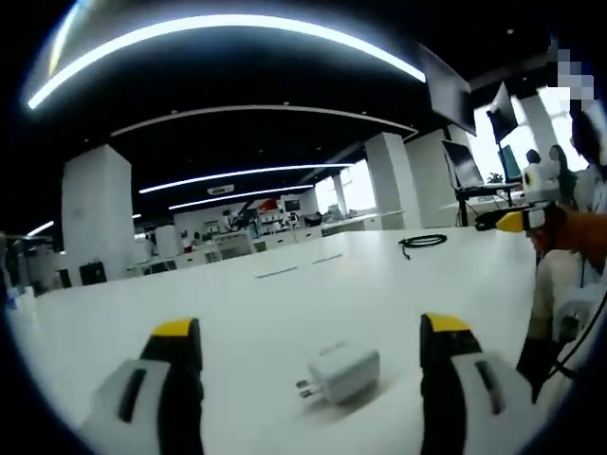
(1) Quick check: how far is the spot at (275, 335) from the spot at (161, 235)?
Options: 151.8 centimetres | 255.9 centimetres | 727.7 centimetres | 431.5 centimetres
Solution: 255.9 centimetres
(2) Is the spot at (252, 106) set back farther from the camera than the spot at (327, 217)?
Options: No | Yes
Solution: No
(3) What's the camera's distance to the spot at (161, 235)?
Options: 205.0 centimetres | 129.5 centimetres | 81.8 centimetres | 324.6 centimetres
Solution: 205.0 centimetres
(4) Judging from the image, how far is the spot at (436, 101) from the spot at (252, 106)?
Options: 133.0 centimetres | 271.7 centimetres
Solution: 271.7 centimetres
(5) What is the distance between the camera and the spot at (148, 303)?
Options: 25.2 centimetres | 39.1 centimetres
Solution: 39.1 centimetres
